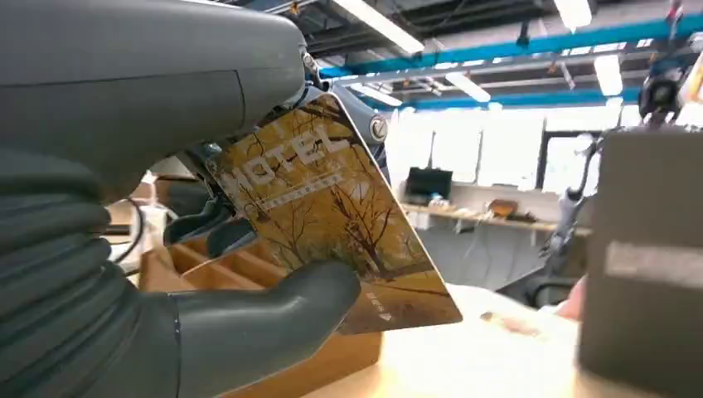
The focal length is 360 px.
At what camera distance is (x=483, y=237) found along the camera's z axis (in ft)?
8.787
